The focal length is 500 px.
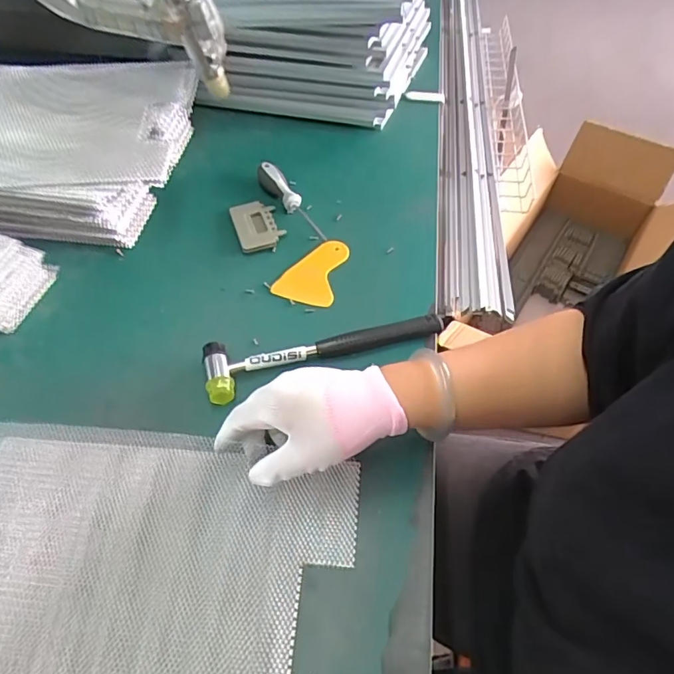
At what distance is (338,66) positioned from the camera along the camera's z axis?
0.683m

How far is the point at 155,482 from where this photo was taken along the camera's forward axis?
0.406 m

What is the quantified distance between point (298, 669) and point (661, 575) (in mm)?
253

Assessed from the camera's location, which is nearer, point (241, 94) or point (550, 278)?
point (241, 94)

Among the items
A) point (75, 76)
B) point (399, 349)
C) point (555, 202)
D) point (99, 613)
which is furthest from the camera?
point (555, 202)

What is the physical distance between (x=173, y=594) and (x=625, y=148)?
128.0 cm

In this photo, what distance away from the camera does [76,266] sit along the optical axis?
58.0 cm

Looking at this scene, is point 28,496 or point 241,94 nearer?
point 28,496

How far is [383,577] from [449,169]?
77.7 centimetres

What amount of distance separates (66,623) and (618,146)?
1337 millimetres

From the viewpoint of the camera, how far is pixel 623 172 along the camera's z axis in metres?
1.185

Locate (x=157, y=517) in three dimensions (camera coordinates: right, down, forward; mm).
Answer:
(-144, 145, 400)

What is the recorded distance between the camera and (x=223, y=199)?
0.652m

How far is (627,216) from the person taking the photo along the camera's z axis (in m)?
1.236

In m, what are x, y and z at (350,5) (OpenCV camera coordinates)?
(0.016, -0.400, 0.600)

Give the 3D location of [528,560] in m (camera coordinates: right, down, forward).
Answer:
(0.126, 0.147, 0.328)

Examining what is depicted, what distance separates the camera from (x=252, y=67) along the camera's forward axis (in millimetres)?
700

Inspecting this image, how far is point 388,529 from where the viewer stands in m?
0.411

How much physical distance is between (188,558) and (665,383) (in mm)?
354

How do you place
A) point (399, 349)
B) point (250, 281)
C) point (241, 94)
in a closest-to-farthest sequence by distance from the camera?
point (399, 349) < point (250, 281) < point (241, 94)

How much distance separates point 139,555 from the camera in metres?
0.391

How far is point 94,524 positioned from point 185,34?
35.6cm
